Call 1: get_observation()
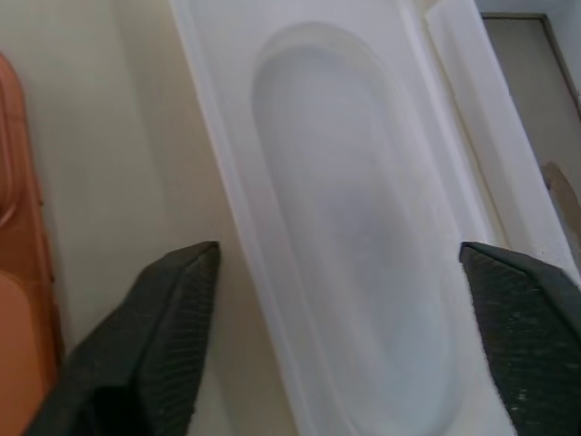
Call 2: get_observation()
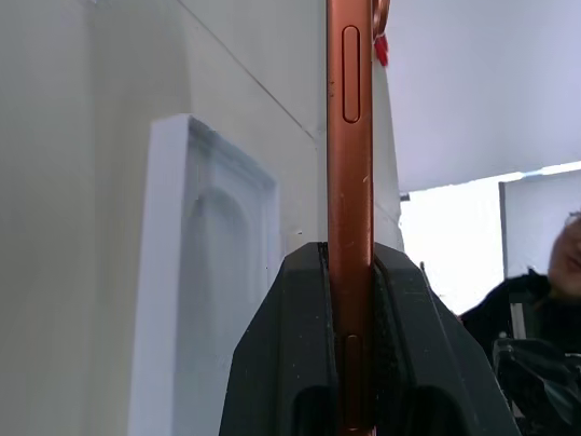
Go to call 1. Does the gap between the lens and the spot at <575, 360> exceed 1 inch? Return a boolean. true
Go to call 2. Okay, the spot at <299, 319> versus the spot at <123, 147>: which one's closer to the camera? the spot at <299, 319>
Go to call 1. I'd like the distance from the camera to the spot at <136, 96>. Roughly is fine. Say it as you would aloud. four inches
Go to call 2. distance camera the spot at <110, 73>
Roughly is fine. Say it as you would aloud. seven inches
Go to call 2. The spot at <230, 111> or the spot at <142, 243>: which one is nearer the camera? the spot at <142, 243>
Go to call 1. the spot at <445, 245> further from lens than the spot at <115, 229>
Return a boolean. true
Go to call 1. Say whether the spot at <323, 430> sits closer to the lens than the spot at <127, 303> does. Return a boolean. false
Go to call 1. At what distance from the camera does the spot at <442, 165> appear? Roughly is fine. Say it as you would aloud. six inches
